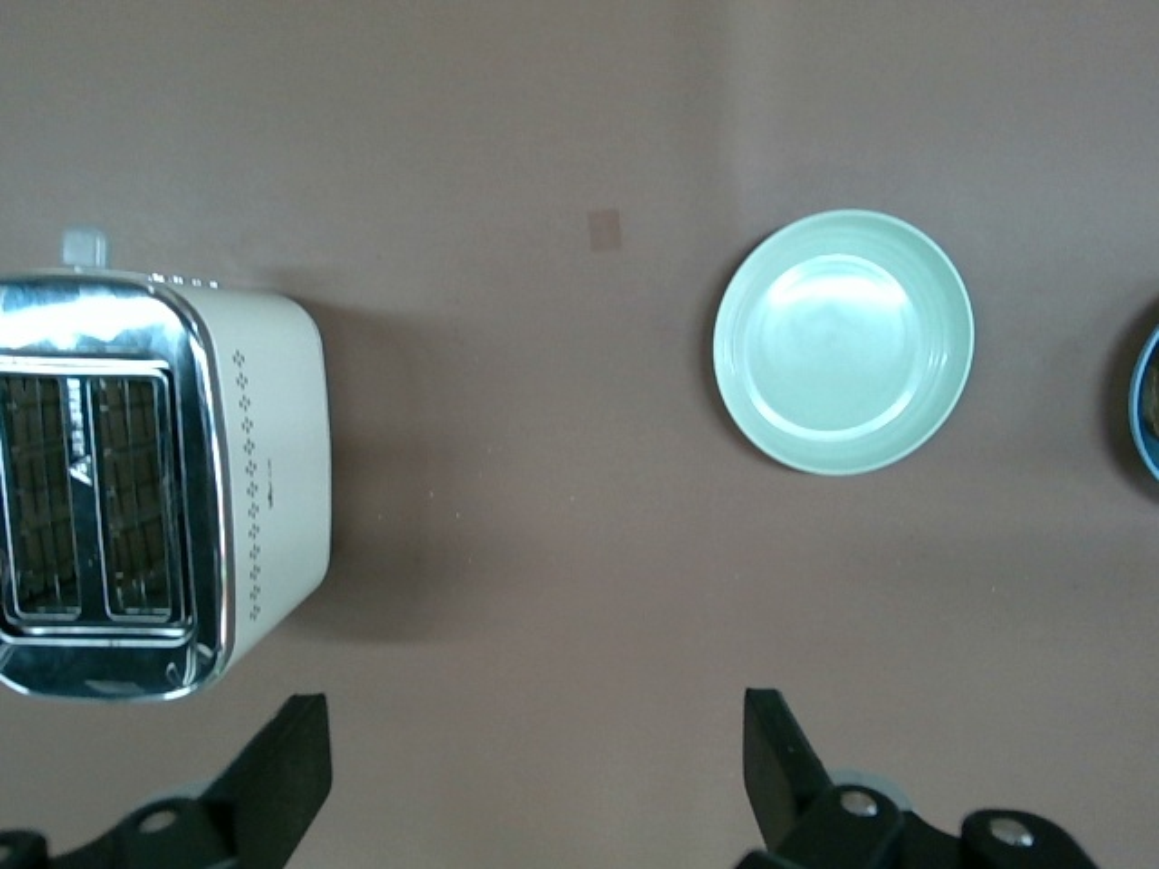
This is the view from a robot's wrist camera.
In this image, the depth of the toaster is roughly 381 millimetres.
To fit around the mint-green plate, the fingers should spread 197 millimetres.
Measured point to point, the toaster at pixel <167, 420> and the mint-green plate at pixel <842, 339> are 465 millimetres apart.
